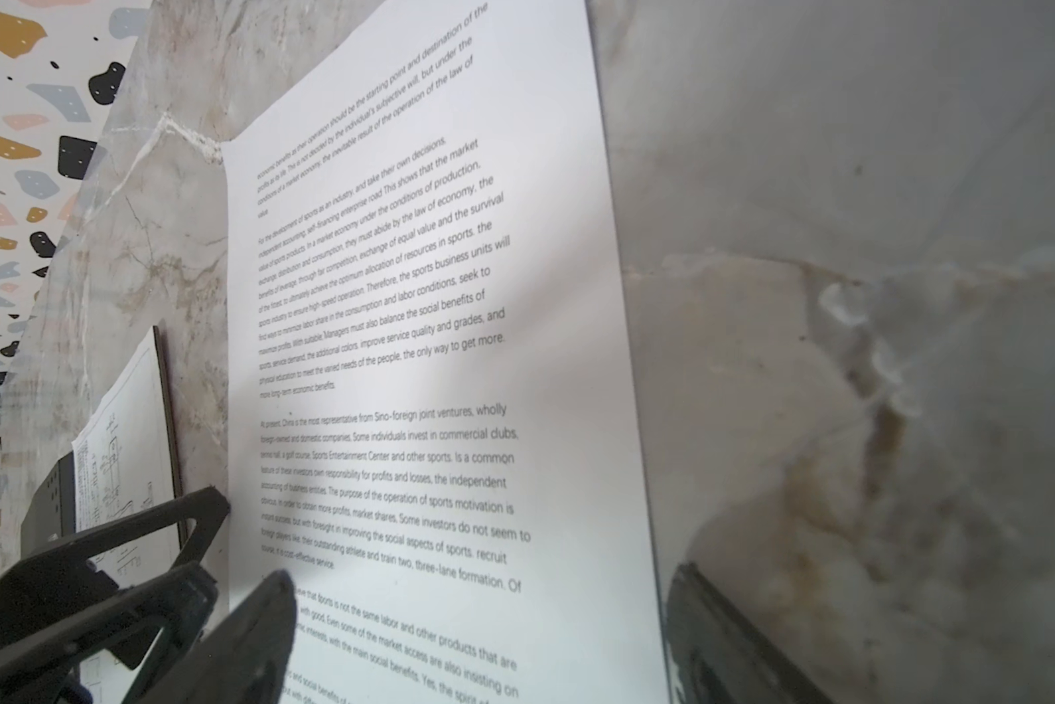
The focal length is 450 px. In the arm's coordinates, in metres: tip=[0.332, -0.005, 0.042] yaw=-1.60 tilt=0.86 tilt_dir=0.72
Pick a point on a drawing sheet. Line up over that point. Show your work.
Drawing sheet: pixel (123, 441)
Going straight down, the gripper lands at: (545, 554)
Error right in the picture ≈ -0.342 m
Error up in the picture ≈ 0.010 m
Picture right, in the arm's axes = (cos(yaw), sin(yaw)) = (cos(-1.60), sin(-1.60)) = (-0.029, -1.000)
Picture up, in the arm's axes = (-sin(yaw), cos(yaw)) = (1.000, -0.029)
Move = error right * picture right + error up * picture up = -0.342 * (-0.029, -1.000) + 0.010 * (1.000, -0.029) = (0.020, 0.342) m
New position = tip + move = (0.332, -0.005) + (0.020, 0.342) = (0.352, 0.337) m
Distance to move = sqrt(0.020^2 + 0.342^2) = 0.343 m
Already lined up (within 0.02 m)? 0.343 >= 0.02, so no
